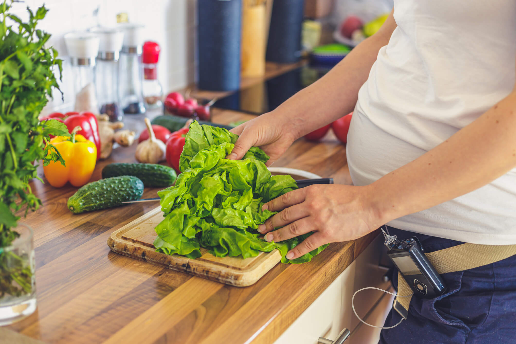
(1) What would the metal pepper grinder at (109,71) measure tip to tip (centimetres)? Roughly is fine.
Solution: It's about 18 cm long.
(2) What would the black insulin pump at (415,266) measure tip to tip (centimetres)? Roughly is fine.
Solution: It's about 12 cm long.
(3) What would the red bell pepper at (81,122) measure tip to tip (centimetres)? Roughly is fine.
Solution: It's about 9 cm long.
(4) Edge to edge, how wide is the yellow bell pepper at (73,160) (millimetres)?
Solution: About 81 mm, judging by the image.
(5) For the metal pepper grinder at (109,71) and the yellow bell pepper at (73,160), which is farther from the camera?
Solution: I think the metal pepper grinder.
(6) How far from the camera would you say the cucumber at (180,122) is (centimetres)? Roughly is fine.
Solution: I'd say 137 cm.
